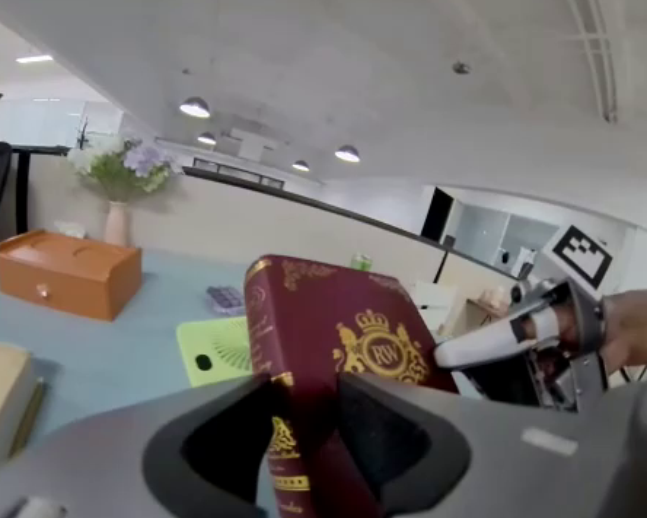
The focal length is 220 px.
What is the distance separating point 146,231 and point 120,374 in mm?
502

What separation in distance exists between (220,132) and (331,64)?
376.1 cm

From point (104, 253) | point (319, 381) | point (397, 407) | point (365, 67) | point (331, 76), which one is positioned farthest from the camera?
point (331, 76)

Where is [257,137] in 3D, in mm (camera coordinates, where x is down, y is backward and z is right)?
(-3404, -5519, -1795)

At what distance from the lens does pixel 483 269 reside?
1.48 meters

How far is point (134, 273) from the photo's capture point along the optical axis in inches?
12.46

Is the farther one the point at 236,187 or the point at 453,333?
the point at 453,333

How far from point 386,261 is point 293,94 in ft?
15.03

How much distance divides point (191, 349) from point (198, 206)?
0.49 metres

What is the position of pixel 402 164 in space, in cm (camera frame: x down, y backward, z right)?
(-194.5, -424.3, 164.7)

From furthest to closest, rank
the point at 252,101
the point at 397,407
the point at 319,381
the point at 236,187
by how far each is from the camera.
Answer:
the point at 252,101
the point at 236,187
the point at 319,381
the point at 397,407

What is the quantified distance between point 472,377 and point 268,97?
5511 millimetres

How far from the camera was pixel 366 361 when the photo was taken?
0.409 ft

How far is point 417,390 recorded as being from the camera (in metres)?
0.07

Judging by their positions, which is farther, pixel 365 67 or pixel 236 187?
pixel 365 67

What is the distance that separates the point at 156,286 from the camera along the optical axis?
0.37 m

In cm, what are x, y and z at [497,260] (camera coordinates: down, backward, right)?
(0.6, -415.8, 379.4)

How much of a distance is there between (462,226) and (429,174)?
6.513 feet

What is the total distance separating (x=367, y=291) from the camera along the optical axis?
16.6cm

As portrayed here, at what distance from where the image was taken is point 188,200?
55.9cm

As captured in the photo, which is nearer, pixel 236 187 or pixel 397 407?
pixel 397 407

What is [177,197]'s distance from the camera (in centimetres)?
54.0

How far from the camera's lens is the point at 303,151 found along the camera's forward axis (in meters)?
6.45
